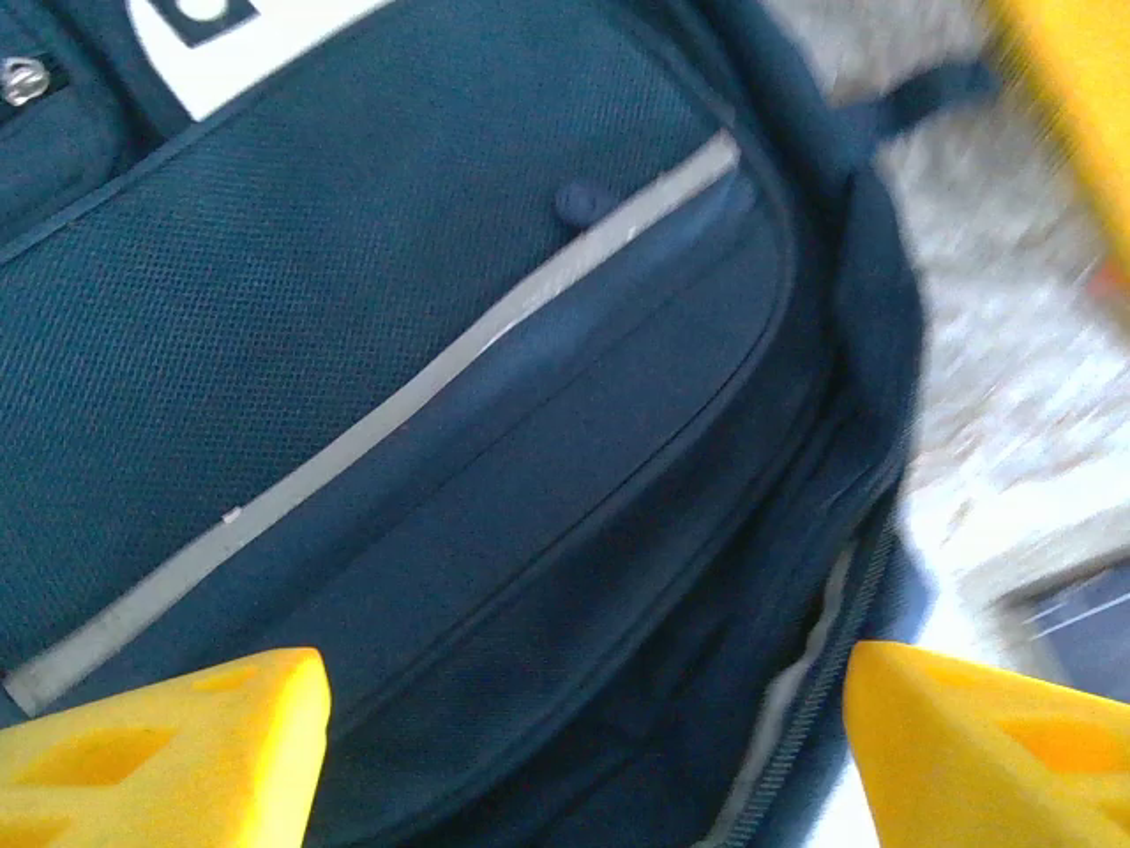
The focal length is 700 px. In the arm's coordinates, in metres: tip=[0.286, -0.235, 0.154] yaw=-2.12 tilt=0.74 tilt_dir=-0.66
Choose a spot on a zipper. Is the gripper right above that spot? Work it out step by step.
Zipper: pixel (29, 78)
Going straight down, the gripper lands at: (550, 659)
Offset right in the picture ≈ -0.156 m
Offset up in the picture ≈ 0.163 m
Picture right, in the arm's axes = (cos(yaw), sin(yaw)) = (cos(-2.12), sin(-2.12)) = (-0.522, -0.853)
Picture up, in the arm's axes = (-sin(yaw), cos(yaw)) = (0.853, -0.522)
Move = offset right × picture right + offset up × picture up = -0.156 × (-0.522, -0.853) + 0.163 × (0.853, -0.522) = (0.220, 0.048) m
Goal = tip + move = (0.286, -0.235) + (0.220, 0.048) = (0.506, -0.187) m
Distance to move = √(0.220² + 0.048²) = 0.225 m
Lined up (within 0.02 m)? 0.225 ≥ 0.02, so no
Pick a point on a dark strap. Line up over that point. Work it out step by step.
Dark strap: pixel (956, 83)
Going straight down, the gripper lands at: (550, 659)
Offset right in the picture ≈ 0.172 m
Offset up in the picture ≈ 0.227 m
Picture right, in the arm's axes = (cos(yaw), sin(yaw)) = (cos(-2.12), sin(-2.12)) = (-0.522, -0.853)
Picture up, in the arm's axes = (-sin(yaw), cos(yaw)) = (0.853, -0.522)
Move = offset right × picture right + offset up × picture up = 0.172 × (-0.522, -0.853) + 0.227 × (0.853, -0.522) = (0.104, -0.265) m
Goal = tip + move = (0.286, -0.235) + (0.104, -0.265) = (0.390, -0.500) m
Distance to move = √(0.104² + (-0.265)²) = 0.285 m
Lined up before moving (within 0.02 m)? 0.285 ≥ 0.02, so no
